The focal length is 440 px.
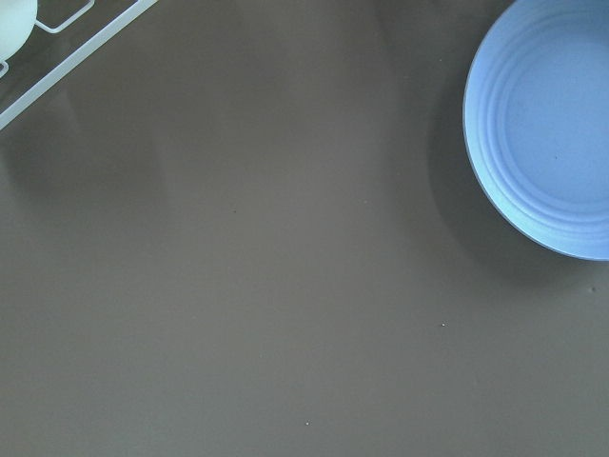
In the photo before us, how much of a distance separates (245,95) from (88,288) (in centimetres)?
20.1

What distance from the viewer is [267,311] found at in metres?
0.362

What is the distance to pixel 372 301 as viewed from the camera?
36.4 centimetres

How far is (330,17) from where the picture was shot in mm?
357

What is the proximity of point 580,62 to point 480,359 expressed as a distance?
10.16 inches

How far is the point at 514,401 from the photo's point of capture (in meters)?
0.368

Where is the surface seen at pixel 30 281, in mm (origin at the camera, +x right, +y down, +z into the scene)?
(-222, 41, 358)

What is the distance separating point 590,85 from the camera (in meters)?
0.362

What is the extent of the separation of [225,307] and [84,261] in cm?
12.1

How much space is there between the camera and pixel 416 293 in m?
0.364

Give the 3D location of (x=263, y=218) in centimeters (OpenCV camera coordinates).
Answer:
(-3.4, -1.0, 36.0)

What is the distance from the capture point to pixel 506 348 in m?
0.367

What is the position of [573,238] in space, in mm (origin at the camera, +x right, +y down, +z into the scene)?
(215, 6, 354)

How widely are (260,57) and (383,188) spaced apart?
145mm

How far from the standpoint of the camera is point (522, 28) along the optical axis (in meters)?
0.350

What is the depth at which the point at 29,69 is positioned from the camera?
35.2cm

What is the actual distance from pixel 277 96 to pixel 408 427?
0.958 ft

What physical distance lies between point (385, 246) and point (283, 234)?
3.33 inches
